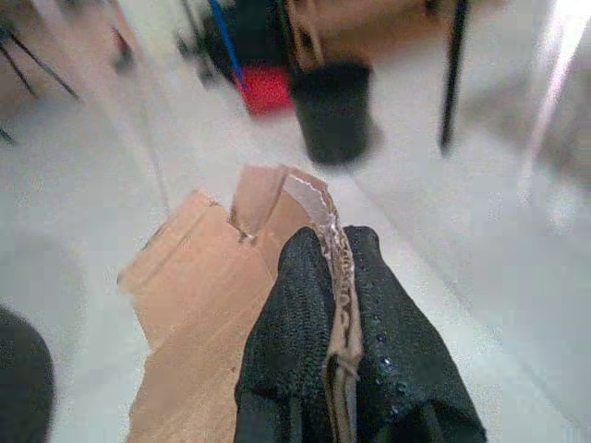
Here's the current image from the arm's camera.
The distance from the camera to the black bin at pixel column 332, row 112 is 99 centimeters.
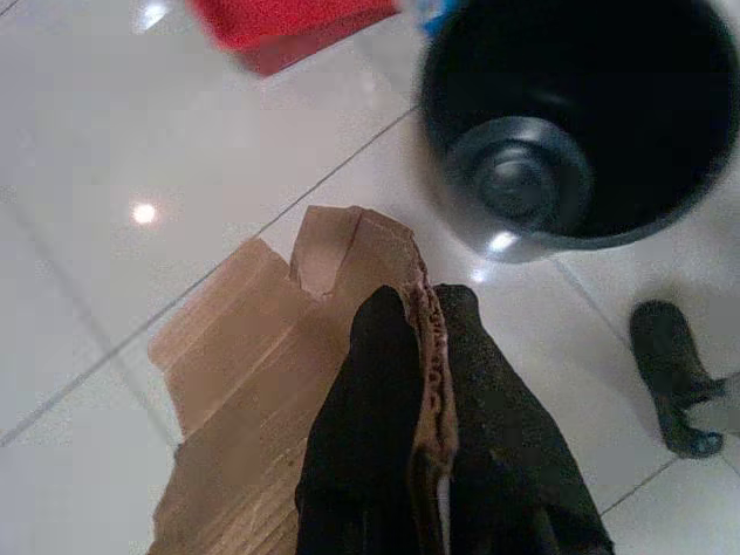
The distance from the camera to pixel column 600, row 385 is 61 centimeters.
